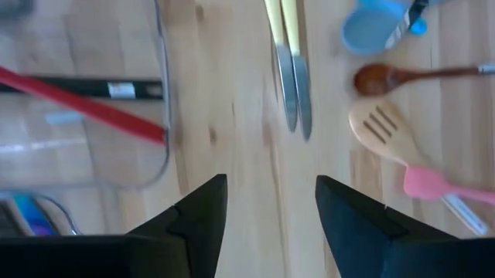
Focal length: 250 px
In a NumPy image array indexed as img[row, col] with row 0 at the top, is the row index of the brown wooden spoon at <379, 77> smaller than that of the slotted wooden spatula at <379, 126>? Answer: yes
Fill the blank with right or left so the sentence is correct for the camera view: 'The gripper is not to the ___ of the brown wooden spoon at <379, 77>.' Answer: right
